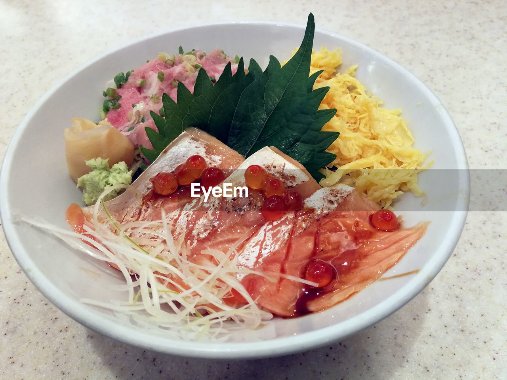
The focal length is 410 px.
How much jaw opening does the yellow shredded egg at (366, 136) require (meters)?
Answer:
0.041 meters.
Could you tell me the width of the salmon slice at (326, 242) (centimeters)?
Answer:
3.7 centimeters.
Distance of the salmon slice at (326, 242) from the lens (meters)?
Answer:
0.148 meters.
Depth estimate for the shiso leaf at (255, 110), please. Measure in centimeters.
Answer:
17.8 centimeters.
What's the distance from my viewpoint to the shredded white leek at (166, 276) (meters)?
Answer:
0.144 meters.
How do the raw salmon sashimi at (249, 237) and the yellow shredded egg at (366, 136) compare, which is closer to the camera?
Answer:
The raw salmon sashimi.
